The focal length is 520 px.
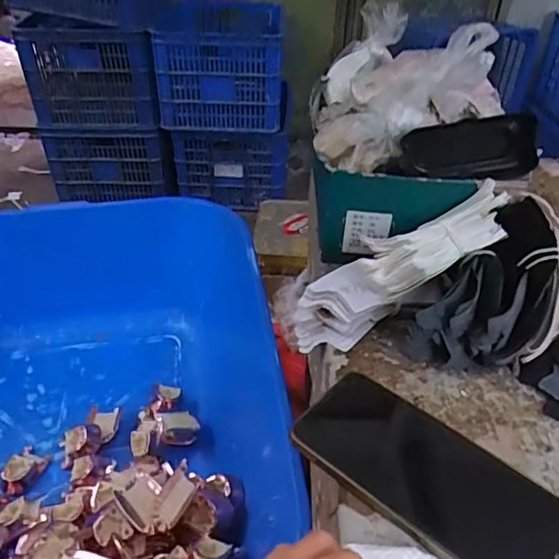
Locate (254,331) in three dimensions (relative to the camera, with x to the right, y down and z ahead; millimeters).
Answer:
(-34, 70, 709)

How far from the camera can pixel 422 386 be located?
1.255 ft

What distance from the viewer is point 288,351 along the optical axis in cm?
103.9

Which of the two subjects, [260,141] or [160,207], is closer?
[160,207]

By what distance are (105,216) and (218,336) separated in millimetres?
232

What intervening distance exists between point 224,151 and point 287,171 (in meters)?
0.42

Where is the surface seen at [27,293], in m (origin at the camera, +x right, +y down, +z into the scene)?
(-0.373, 0.021, 0.771)

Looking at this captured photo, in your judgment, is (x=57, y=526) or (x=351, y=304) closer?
(x=351, y=304)

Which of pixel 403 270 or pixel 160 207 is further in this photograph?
pixel 160 207

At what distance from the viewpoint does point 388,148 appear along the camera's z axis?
0.46 m

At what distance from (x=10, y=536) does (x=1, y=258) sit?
38.1 cm

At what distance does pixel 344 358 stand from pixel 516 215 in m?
0.19

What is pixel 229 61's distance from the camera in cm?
192.8

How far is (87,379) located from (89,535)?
0.29 meters

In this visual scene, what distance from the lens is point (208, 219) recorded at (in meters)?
0.72

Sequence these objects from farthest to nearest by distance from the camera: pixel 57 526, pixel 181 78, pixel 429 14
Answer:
pixel 429 14 → pixel 181 78 → pixel 57 526

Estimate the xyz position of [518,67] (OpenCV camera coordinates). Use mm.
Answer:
(982, -871, 2144)

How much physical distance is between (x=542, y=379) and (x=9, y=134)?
227.8 cm

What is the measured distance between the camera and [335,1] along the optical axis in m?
2.38

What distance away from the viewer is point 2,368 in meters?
0.72

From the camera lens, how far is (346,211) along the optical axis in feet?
1.53

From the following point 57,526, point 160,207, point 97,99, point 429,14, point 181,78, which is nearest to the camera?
point 57,526

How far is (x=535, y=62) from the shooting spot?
2.13 meters
